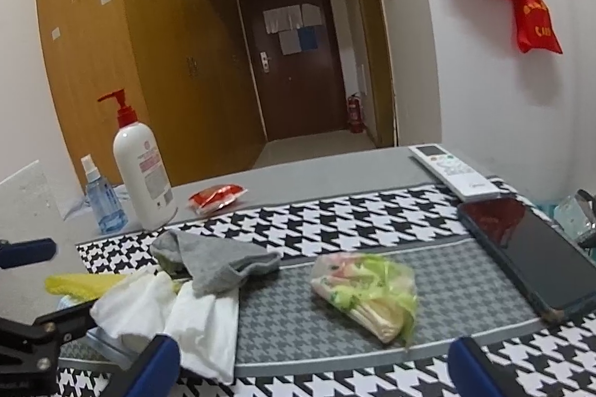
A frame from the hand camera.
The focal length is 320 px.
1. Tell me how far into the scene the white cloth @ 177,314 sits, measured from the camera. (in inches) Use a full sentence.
The depth of the white cloth @ 177,314 is 7.5 in.
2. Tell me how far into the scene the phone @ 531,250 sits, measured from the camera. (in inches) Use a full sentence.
The depth of the phone @ 531,250 is 8.7 in.
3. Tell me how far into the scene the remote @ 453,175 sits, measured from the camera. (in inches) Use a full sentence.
The depth of the remote @ 453,175 is 13.7 in.
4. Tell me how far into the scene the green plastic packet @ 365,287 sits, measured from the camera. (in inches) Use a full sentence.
The depth of the green plastic packet @ 365,287 is 7.9 in.
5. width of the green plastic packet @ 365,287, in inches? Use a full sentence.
Side to side, the width of the green plastic packet @ 365,287 is about 1.8 in.
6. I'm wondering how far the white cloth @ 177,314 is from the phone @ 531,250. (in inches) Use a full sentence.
The distance separating the phone @ 531,250 and the white cloth @ 177,314 is roughly 10.7 in.
